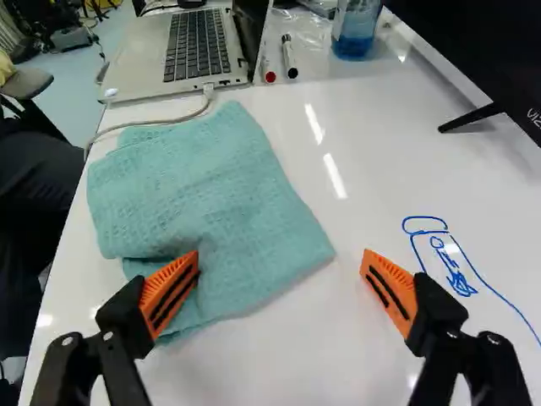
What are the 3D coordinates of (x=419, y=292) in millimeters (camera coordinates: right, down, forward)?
(76, 44, 109)

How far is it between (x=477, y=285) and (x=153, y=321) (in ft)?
0.808

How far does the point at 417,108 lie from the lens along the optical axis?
28.3 centimetres

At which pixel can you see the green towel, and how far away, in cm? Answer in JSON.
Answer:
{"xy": [203, 204], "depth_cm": 17.7}

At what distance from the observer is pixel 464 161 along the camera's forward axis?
23.5cm

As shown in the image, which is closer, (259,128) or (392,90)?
(259,128)

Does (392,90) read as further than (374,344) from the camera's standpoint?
Yes

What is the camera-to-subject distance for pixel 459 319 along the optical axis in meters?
0.090

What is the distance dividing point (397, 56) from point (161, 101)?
0.405 m

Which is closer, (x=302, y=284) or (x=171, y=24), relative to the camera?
(x=302, y=284)

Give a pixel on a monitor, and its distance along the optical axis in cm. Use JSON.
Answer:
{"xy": [482, 50], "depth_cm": 22.5}

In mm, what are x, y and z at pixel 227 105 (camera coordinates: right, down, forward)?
(-65, -134, 258)

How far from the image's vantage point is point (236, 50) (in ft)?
1.132

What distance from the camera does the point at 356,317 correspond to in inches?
6.24

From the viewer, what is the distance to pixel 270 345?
15.0cm

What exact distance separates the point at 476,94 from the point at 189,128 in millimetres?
419

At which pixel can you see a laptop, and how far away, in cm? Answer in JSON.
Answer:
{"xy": [182, 50], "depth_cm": 34.8}

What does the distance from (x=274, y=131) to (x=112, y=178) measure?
18.8 cm

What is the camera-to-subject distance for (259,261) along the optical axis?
0.542ft

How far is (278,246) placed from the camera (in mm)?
175
